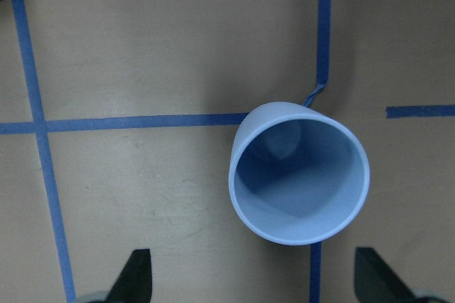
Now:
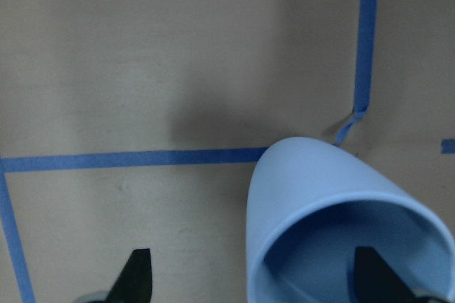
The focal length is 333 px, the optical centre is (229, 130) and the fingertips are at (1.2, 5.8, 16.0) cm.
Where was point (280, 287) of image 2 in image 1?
[257, 200]
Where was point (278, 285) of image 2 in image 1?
[257, 199]
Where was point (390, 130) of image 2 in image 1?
[345, 99]
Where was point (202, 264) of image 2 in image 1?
[200, 209]
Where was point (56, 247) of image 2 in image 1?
[85, 194]
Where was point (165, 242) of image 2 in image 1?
[171, 190]
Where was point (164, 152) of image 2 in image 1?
[172, 116]
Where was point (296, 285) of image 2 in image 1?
[269, 202]
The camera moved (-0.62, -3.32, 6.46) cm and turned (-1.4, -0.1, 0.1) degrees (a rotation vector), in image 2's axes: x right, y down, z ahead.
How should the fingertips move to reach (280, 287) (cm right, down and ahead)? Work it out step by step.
In image 1: (257, 200)
Lens distortion: small
Corrected for the turn = (257, 200) rotated by (1.4, 0.1, -0.1) degrees = (258, 192)
Disparity in y = 192 - 287 = -95 px
Pixels from centre = 192 - 130 = 62 px
Depth = (focal length * move down - pixels from centre * move ahead) / disparity = (333 * (-3.32) - 62 * 6.46) / (-95) = (-1105.56 - 400.52) / (-95) = -1506.08 / (-95) = 15.9 cm
Right of the camera = (x - centre x) * depth / focal length = (280 - 229) * 15.9 / 333 = 2.4 cm
Down from the camera = (y - centre y) * depth / focal length = (287 - 130) * 15.9 / 333 = 7.5 cm
From the fingertips = (right, down, depth) - fingertips = (2.4, 7.5, 15.9) - (1.2, 5.8, 16.0) = (1.2, 1.7, -0.1) cm
If I closed now, would that point be between the fingertips? maybe
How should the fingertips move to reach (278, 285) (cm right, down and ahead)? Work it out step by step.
In image 1: (257, 199)
Lens distortion: small
Corrected for the turn = (257, 199) rotated by (1.4, 0.1, -0.1) degrees = (258, 191)
Disparity in y = 191 - 285 = -94 px
Pixels from centre = 191 - 130 = 61 px
Depth = (focal length * move down - pixels from centre * move ahead) / disparity = (333 * (-3.32) - 61 * 6.46) / (-94) = (-1105.56 - 394.06) / (-94) = -1499.62 / (-94) = 16.0 cm
Right of the camera = (x - centre x) * depth / focal length = (278 - 229) * 16.0 / 333 = 2.4 cm
Down from the camera = (y - centre y) * depth / focal length = (285 - 130) * 16.0 / 333 = 7.4 cm
From the fingertips = (right, down, depth) - fingertips = (2.4, 7.4, 16.0) - (1.2, 5.8, 16.0) = (1.2, 1.6, 0.0) cm
If I closed now, would that point be between the fingertips? maybe
